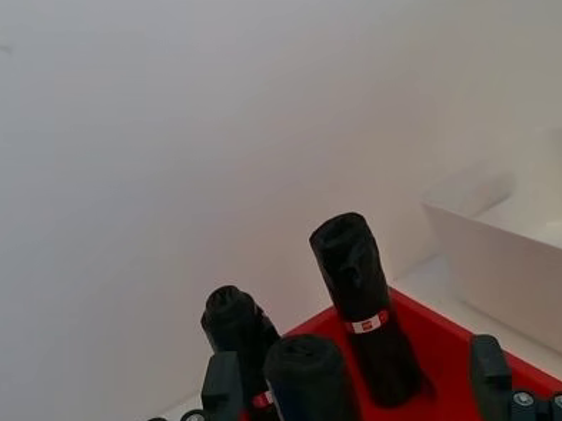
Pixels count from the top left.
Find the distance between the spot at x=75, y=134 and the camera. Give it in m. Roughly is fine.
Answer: 0.46
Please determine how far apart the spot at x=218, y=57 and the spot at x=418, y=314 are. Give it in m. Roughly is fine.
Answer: 0.28
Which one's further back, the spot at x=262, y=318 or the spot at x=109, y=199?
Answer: spot at x=109, y=199
